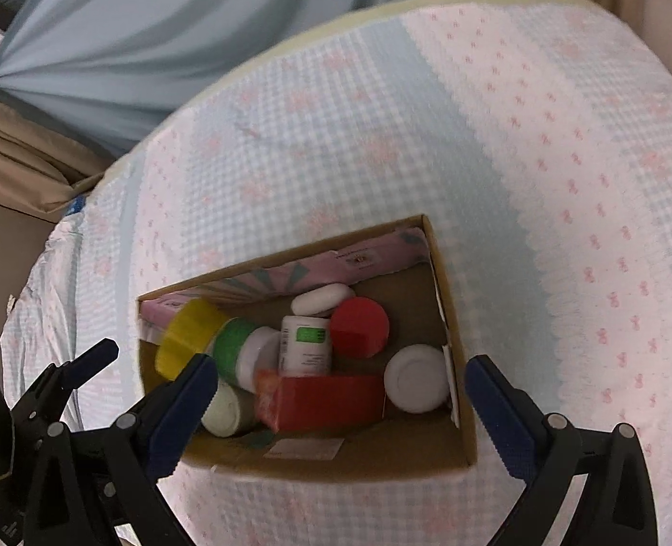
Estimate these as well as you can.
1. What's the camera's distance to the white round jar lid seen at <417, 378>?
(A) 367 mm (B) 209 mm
B
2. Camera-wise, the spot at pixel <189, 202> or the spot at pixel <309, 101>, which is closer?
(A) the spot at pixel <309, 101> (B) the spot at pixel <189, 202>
A
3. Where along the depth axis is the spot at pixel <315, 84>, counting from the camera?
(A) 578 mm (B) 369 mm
B
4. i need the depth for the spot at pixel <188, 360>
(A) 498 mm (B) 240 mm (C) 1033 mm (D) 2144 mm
B
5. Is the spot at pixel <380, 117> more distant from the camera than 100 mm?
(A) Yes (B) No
A
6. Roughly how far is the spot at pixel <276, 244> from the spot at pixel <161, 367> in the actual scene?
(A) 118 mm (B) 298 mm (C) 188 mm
C
